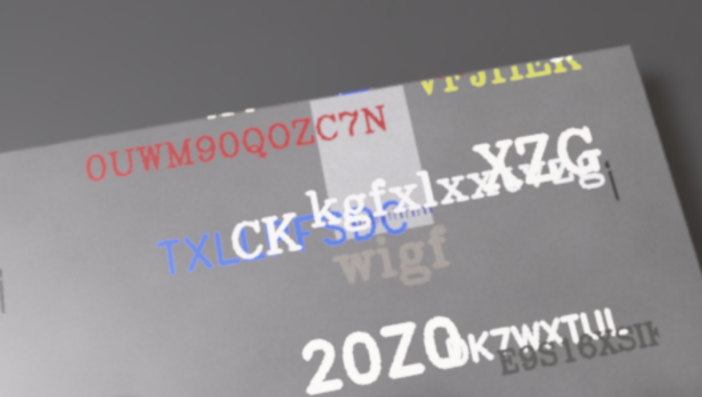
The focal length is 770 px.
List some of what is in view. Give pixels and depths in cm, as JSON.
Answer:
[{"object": "box", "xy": [273, 309], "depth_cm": 17.9}]

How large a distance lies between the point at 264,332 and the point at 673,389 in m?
0.094

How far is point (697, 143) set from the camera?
0.226m

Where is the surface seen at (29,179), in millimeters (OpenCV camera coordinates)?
(-78, -5, 185)

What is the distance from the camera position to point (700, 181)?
0.223 meters

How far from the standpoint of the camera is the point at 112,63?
0.226 m

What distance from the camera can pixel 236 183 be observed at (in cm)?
18.6

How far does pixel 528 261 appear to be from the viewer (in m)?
0.184

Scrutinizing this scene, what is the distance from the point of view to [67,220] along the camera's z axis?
182mm

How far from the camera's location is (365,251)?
183 mm

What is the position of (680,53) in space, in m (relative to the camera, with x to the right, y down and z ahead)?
(0.098, -0.043, 0.233)

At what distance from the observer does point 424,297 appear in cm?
18.1
